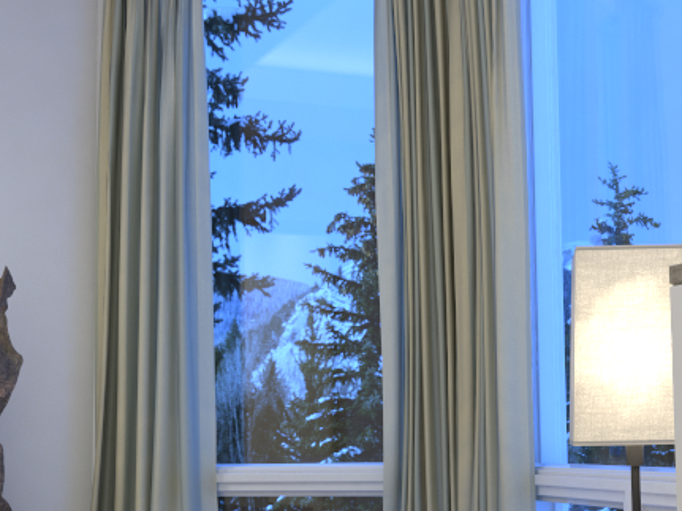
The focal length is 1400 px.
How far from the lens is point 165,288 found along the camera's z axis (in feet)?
13.5

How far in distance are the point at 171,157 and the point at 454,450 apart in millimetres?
1216

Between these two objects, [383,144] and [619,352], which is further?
[383,144]

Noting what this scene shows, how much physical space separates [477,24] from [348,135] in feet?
1.91

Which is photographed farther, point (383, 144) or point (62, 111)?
point (62, 111)

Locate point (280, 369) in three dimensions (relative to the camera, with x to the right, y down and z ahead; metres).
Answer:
(-0.17, 0.33, 4.10)

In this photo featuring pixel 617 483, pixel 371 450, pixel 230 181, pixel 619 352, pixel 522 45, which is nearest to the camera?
pixel 619 352

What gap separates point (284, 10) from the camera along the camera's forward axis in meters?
4.22

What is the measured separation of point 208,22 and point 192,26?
0.45 ft

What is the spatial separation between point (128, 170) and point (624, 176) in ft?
5.37

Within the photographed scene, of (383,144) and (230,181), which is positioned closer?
(383,144)

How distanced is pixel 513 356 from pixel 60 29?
6.03 feet

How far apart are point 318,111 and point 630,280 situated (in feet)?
6.71

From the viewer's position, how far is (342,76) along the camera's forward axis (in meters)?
4.11

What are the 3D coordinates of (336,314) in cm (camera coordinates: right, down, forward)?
(-1, 17, 404)

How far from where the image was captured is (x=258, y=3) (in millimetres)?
4259

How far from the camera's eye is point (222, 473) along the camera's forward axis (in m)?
4.06

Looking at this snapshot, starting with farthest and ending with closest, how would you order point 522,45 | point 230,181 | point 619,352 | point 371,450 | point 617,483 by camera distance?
point 230,181 > point 371,450 > point 522,45 > point 617,483 > point 619,352

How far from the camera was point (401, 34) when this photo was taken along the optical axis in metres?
3.90

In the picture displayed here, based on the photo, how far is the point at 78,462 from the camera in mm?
4235

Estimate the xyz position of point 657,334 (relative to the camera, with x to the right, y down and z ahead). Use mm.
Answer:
(502, 126, 2190)

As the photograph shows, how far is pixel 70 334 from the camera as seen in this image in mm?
4275

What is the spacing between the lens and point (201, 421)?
4.07m
